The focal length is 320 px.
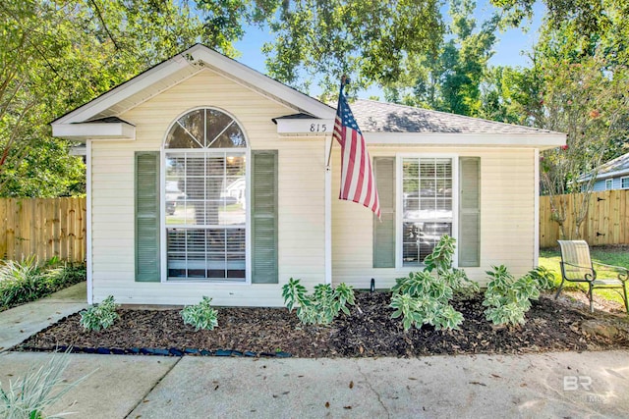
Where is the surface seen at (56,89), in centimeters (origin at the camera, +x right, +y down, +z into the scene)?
(-493, -229, 617)

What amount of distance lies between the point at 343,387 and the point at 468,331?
1.99 metres

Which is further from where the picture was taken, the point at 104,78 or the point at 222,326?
the point at 104,78

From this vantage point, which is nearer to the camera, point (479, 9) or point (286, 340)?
point (286, 340)

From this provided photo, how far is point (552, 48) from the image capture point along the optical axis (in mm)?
11602

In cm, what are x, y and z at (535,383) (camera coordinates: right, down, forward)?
(212, 167, 310)

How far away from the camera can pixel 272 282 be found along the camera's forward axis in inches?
198

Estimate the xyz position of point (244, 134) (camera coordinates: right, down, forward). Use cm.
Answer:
(-110, -117, 504)

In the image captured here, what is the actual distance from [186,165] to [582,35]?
686 cm

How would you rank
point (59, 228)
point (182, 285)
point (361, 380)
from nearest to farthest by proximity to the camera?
point (361, 380) < point (182, 285) < point (59, 228)

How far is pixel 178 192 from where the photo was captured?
16.8 feet

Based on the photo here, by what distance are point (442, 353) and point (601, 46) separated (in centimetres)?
1075

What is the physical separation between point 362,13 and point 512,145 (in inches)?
145

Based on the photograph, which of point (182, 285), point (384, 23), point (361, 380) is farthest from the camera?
point (384, 23)

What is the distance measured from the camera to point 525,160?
6070 mm

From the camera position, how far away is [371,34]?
20.0ft

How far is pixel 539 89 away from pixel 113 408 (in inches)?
546

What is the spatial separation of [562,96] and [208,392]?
1223cm

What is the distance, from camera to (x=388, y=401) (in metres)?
2.82

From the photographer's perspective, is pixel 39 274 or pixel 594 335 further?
pixel 39 274

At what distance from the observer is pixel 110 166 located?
518 centimetres

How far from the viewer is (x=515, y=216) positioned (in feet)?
19.9

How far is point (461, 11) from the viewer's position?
1158cm
